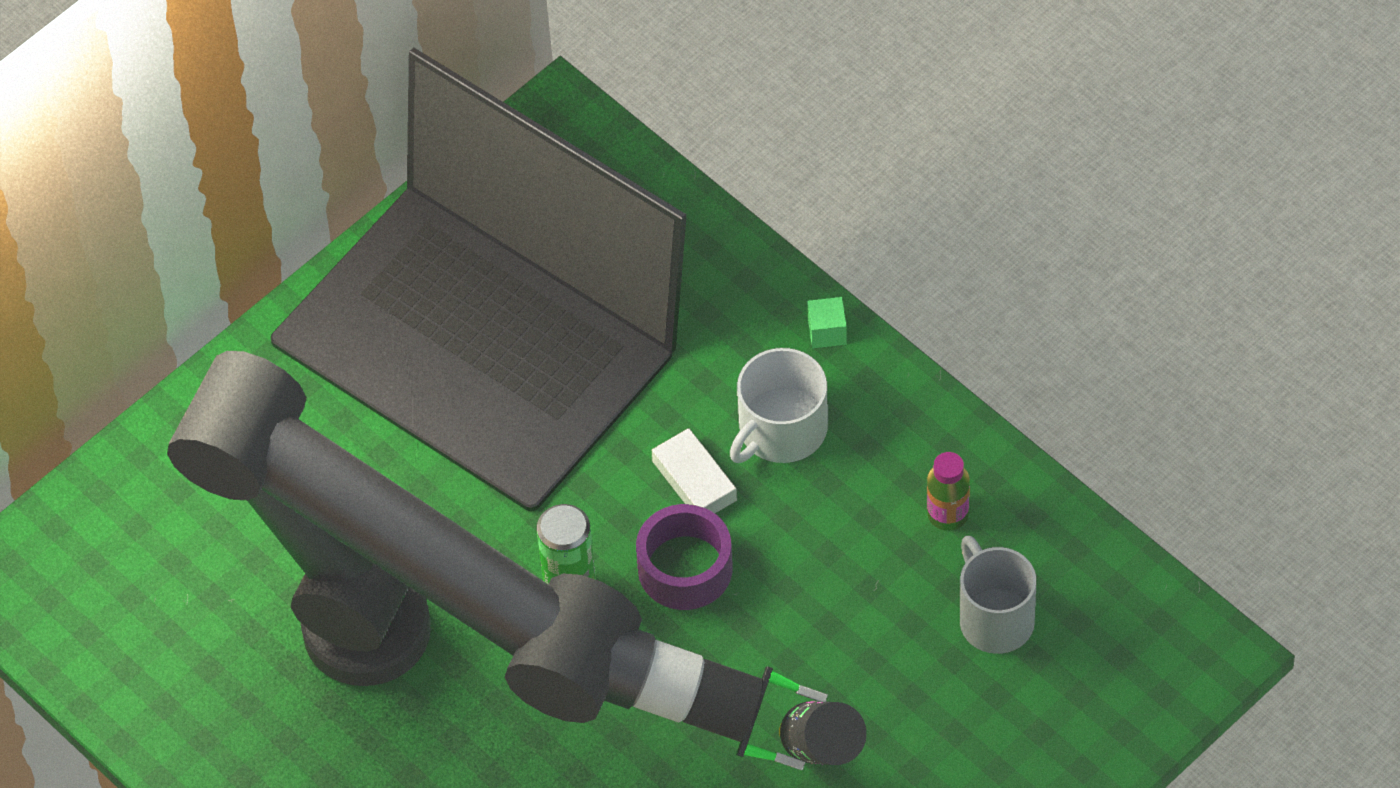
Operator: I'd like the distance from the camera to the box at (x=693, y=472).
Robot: Roughly 5.37 m.
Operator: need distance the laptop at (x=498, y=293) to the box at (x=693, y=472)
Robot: Roughly 0.31 m.
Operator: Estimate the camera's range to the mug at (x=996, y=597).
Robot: Roughly 5.31 m.
